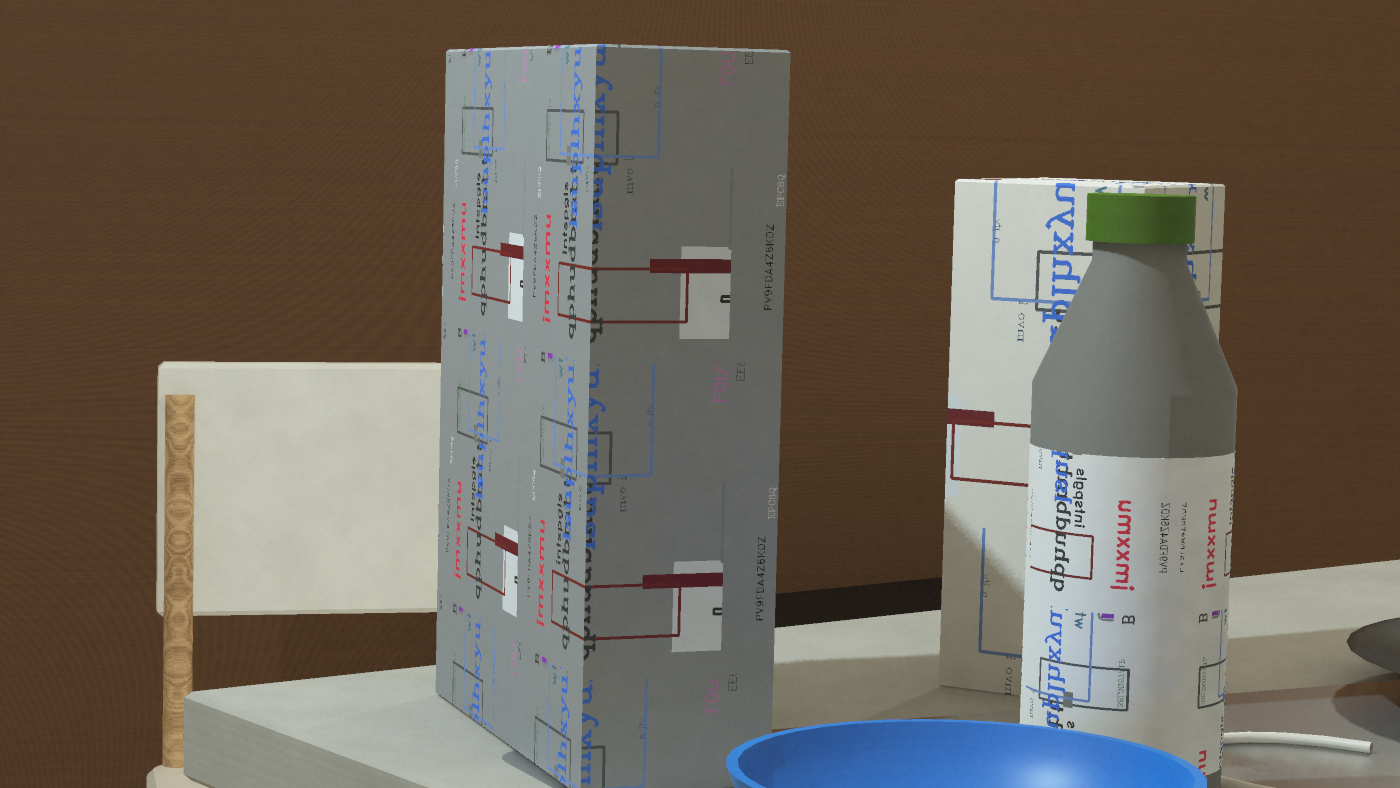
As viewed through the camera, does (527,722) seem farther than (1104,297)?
Yes

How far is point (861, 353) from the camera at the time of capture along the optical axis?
3.71m

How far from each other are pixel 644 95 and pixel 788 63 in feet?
0.14

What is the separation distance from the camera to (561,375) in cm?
84.8

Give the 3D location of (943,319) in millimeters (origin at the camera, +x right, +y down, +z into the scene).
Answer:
(307, -94, 3731)

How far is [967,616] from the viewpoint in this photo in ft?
3.30

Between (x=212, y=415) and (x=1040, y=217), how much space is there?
1.94 meters

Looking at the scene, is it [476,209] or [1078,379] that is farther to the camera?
[476,209]

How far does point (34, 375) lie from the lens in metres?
3.48

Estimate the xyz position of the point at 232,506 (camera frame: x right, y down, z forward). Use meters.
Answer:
(-0.450, 0.108, 2.848)

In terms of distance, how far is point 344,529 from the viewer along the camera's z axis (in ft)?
9.43

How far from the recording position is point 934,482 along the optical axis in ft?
12.30

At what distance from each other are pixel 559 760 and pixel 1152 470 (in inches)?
7.53

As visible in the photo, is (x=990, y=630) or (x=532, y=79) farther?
(x=990, y=630)

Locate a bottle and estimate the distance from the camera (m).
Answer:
(1132,496), 0.801 m

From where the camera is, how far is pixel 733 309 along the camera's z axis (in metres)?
0.84

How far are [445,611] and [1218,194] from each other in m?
0.30

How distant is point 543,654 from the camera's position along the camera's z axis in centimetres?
86.6
